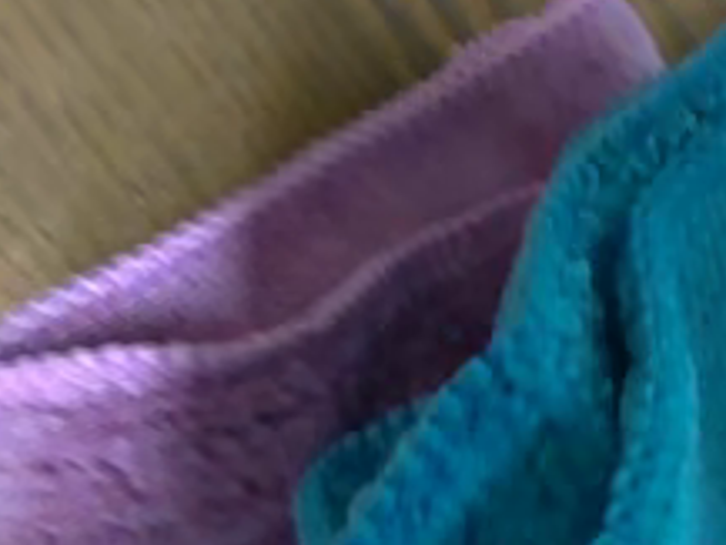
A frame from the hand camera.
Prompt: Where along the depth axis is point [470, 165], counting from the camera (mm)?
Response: I'd say 161 millimetres.

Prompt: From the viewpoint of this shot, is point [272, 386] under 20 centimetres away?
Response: yes

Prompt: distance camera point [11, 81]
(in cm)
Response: The camera is 15.8 centimetres from point [11, 81].

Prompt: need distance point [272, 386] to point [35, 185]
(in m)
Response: I get 0.043 metres.

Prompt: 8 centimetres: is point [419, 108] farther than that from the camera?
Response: yes

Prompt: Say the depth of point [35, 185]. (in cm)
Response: Roughly 15.7 centimetres.

